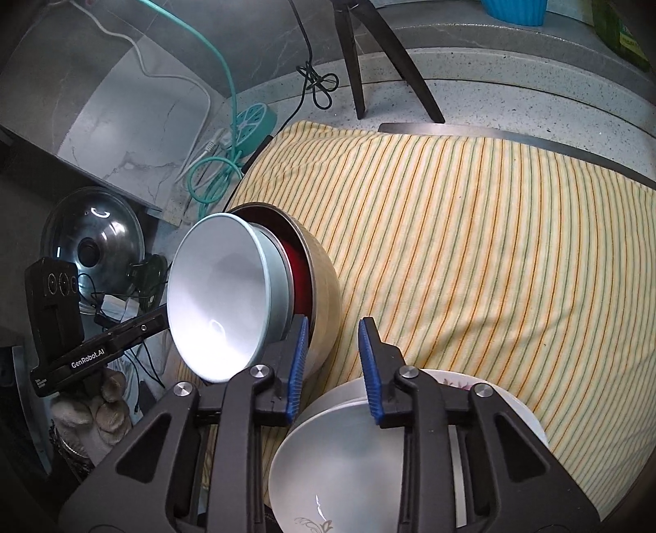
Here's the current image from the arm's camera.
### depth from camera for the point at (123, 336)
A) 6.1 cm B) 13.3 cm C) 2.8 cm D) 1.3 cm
B) 13.3 cm

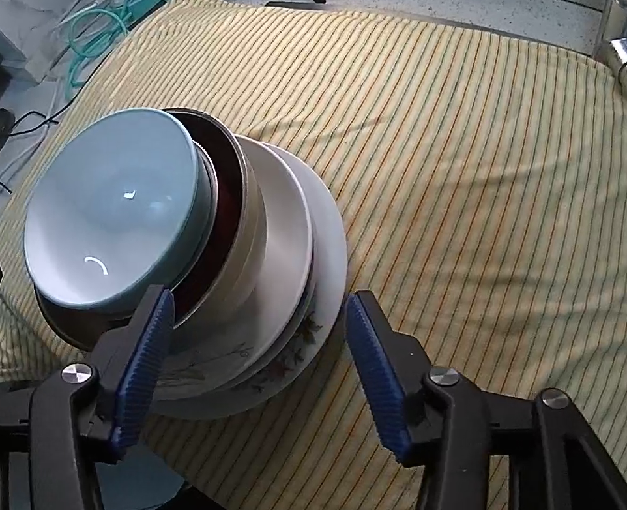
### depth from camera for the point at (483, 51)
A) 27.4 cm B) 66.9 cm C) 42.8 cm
A) 27.4 cm

